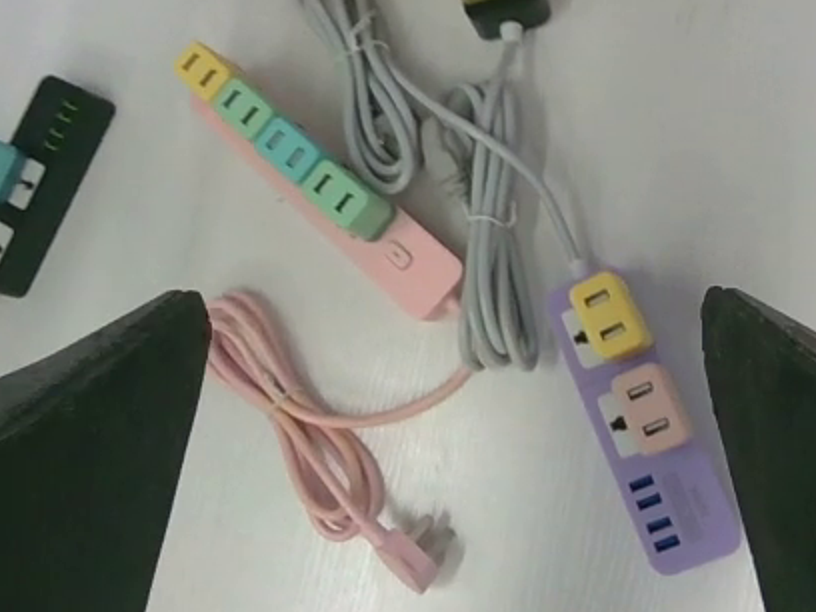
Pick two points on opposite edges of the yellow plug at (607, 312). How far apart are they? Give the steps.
Real span ~ 4.4 cm
Edge pixels: (592, 274), (625, 357)
Span in pixels = sqrt((625 - 592)**2 + (357 - 274)**2) = 89 px
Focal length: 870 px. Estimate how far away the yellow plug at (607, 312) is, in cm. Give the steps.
Distance = focal length * real span / span in pixels = 870 * 4.4 / 89 = 43.0 cm
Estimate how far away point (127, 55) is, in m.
0.641
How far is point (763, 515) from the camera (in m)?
0.119
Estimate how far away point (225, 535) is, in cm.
53.9
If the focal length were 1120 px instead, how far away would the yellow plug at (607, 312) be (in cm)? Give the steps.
Distance = focal length * real span / span in pixels = 1120 * 4.4 / 89 = 55.4 cm
